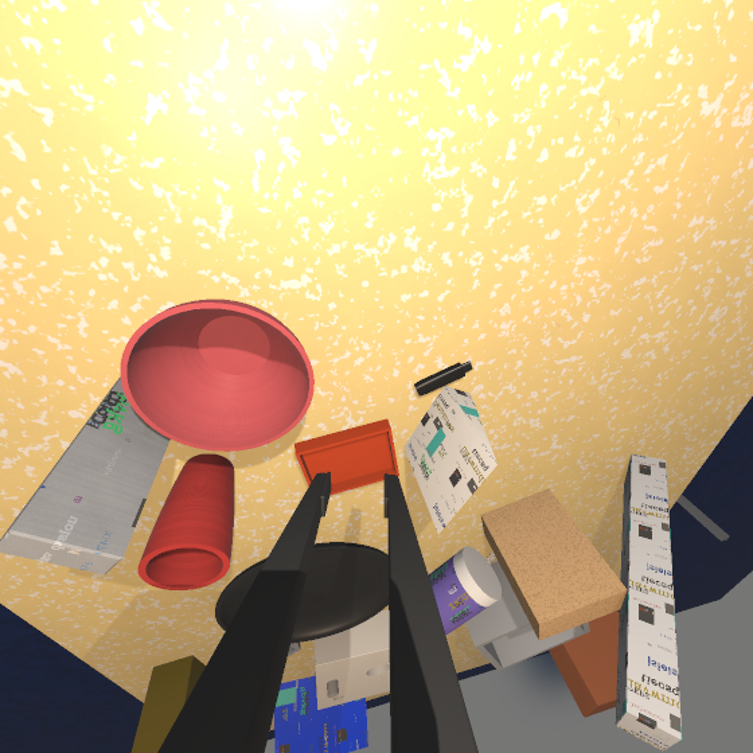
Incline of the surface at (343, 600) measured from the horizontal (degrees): 1°
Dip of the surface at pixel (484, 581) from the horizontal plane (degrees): 89°
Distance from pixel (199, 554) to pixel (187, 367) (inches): 5 in
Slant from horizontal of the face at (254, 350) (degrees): 0°
